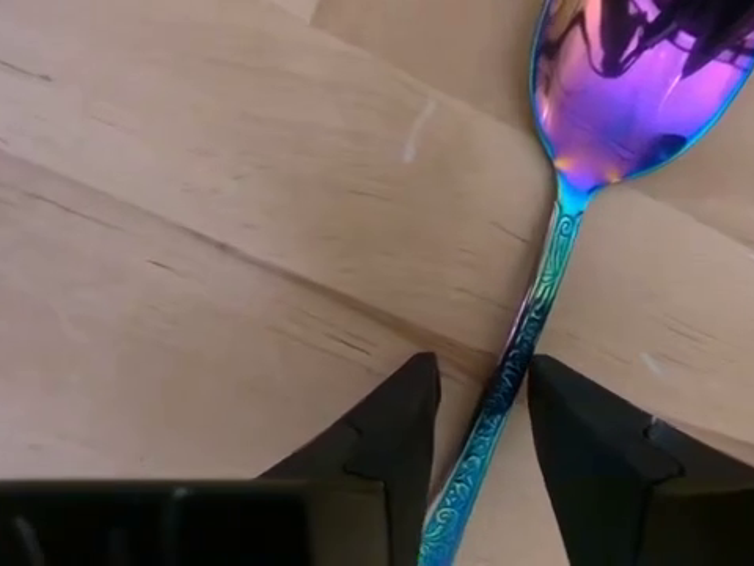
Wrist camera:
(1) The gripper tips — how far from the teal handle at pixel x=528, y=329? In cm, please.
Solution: My estimate: 1.6cm.
